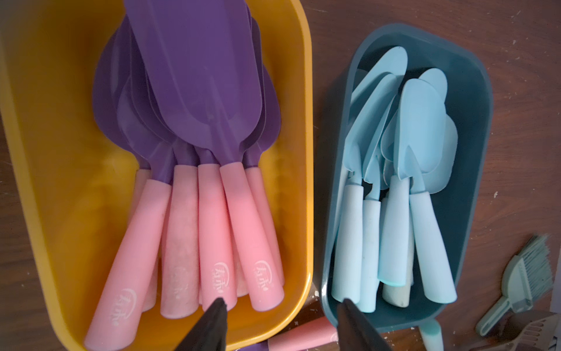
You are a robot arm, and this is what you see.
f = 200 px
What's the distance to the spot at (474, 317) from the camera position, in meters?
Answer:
0.342 meters
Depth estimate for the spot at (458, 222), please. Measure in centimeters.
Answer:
21.2 centimeters
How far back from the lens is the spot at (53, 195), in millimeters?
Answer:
112 millimeters
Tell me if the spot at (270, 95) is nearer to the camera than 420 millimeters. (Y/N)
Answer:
Y
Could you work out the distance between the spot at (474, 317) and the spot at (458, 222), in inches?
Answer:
10.5 inches
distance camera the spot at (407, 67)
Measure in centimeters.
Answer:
19.1 centimeters
